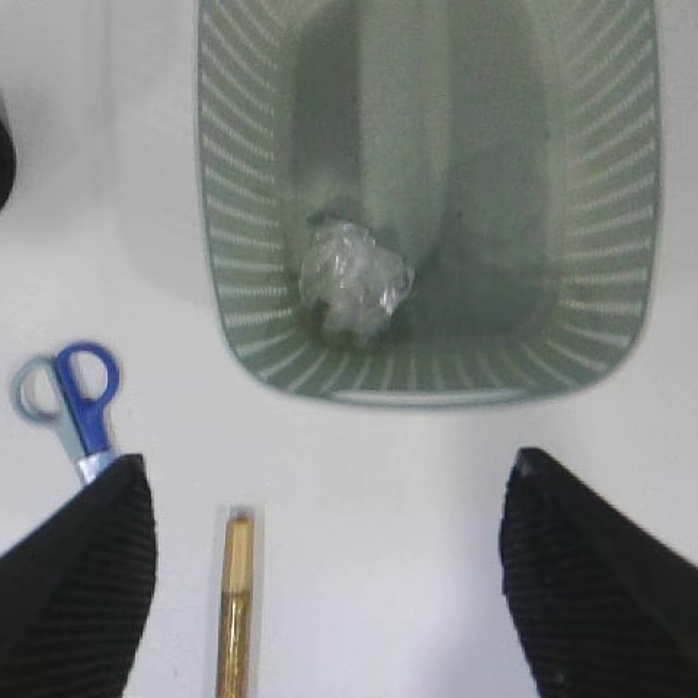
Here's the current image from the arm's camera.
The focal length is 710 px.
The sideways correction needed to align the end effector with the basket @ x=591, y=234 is 11.4 centimeters to the right.
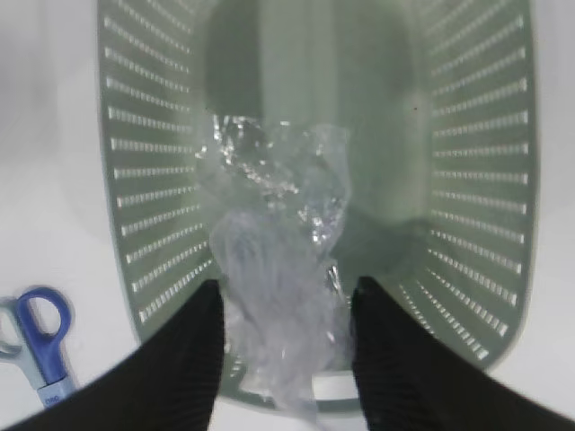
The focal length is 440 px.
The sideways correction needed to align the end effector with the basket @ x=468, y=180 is 8.8 centimeters to the right.
